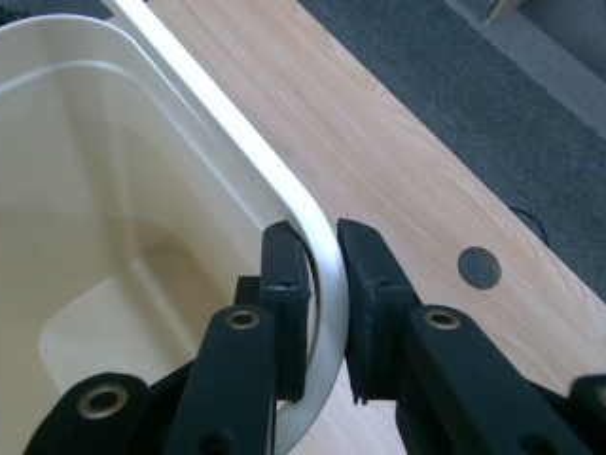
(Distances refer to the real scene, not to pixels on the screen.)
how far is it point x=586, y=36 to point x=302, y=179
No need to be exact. 158 centimetres
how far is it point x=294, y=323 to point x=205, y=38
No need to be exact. 56 centimetres
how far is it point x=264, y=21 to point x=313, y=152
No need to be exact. 22 centimetres
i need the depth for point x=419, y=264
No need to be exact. 46 centimetres
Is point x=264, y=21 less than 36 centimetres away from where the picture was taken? no
